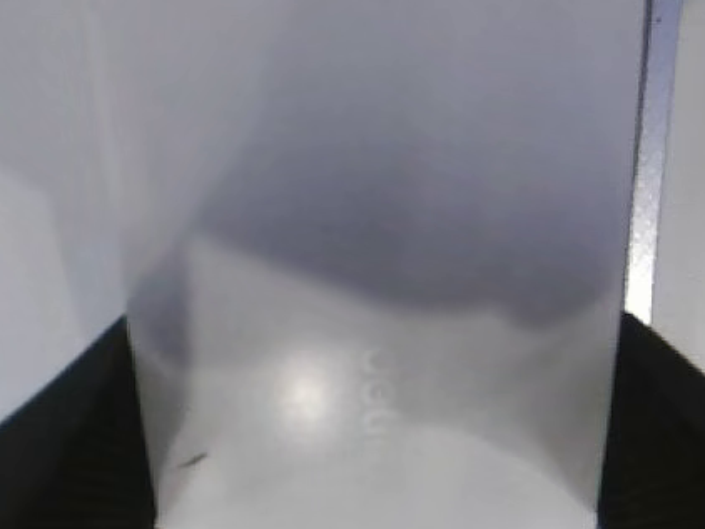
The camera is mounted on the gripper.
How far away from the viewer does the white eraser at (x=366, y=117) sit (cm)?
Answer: It's about 9.1 cm away.
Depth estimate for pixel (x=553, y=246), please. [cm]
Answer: Roughly 9.6 cm from the viewpoint.
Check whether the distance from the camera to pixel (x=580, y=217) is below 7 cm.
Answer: No.
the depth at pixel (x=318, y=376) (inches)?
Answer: Pixel (x=318, y=376) sits about 4.1 in away.
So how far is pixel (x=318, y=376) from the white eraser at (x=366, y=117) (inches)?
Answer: Somewhere around 1.3 in.
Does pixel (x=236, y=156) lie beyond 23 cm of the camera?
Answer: No.
